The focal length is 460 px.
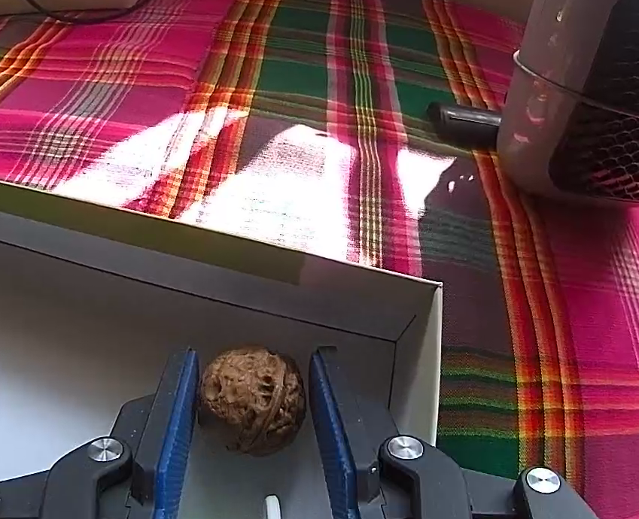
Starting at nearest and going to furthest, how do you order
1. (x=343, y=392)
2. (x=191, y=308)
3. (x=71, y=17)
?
(x=343, y=392), (x=191, y=308), (x=71, y=17)

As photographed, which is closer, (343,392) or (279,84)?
(343,392)

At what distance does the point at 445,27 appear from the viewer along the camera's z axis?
312 millimetres

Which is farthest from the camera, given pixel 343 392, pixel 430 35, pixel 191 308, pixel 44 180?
pixel 430 35

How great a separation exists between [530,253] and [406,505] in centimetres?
14.3

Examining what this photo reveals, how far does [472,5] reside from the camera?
356mm

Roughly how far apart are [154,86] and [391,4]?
0.698 feet

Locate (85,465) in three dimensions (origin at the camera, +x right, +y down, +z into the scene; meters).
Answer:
(-0.040, 0.037, 0.069)

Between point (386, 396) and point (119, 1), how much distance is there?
288mm

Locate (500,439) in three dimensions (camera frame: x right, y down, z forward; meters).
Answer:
(0.061, 0.059, 0.137)

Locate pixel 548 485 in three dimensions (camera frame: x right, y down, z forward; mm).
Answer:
(44, 41, 71)

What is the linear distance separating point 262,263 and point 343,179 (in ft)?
0.257

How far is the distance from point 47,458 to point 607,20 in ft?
0.768

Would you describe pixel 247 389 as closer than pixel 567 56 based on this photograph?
Yes

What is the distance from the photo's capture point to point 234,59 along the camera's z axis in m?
0.236

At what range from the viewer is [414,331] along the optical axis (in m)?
0.130

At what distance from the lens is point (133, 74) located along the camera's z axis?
8.48 inches

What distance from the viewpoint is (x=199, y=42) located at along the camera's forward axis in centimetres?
24.3

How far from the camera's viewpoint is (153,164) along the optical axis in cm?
17.8

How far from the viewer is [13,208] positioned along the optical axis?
0.123 metres

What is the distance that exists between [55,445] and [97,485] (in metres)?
0.059

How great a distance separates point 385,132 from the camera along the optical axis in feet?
0.707

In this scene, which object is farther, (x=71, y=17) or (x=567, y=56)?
(x=71, y=17)
